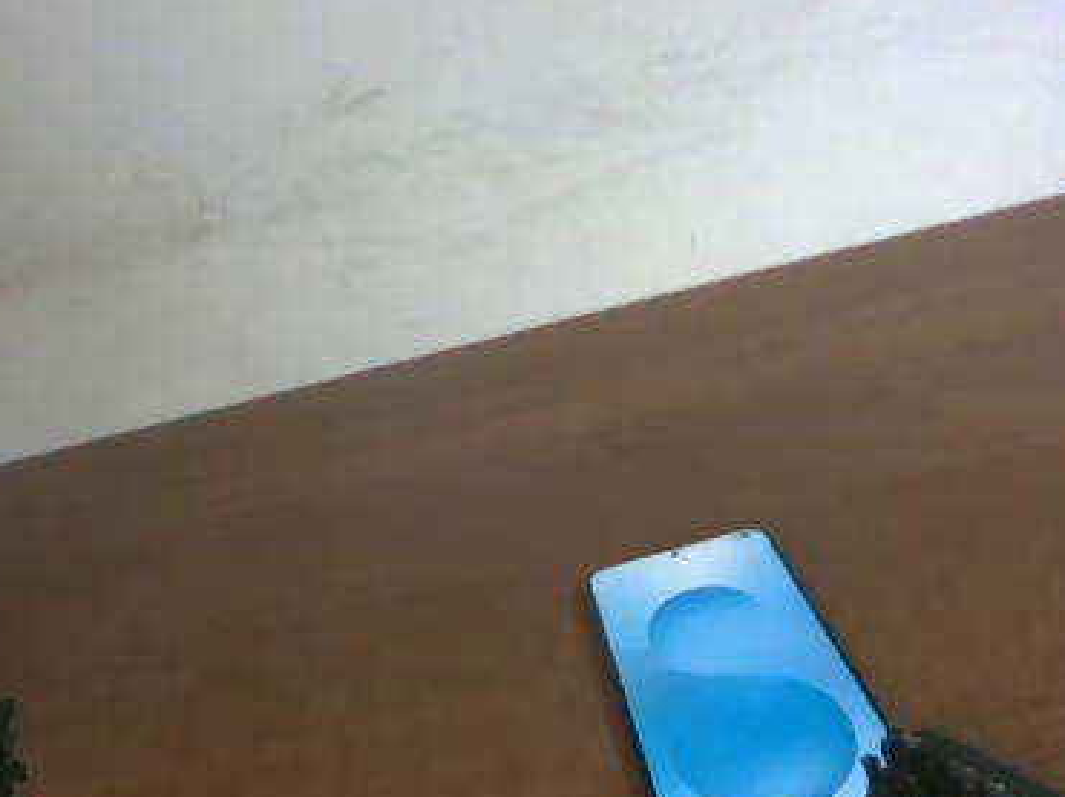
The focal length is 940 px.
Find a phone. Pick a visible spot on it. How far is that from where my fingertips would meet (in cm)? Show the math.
Where the fingertips would meet: at (452, 770), depth: about 9.5 cm
Phone: at (752, 709), depth: about 30.0 cm
Ahead = object depth - fingertip depth = 30.0 - 9.5 = 20.5 cm
Right of the fingertips: about 9.4 cm
Down from the fingertips: about 5.3 cm
Straight-line distance = sqrt(ahead^2 + right^2 + down^2) = sqrt(20.5^2 + 9.4^2 + 5.3^2) = 23.2 cm
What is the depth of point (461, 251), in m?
0.599
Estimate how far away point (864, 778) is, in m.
0.268
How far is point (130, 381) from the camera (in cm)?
63.7
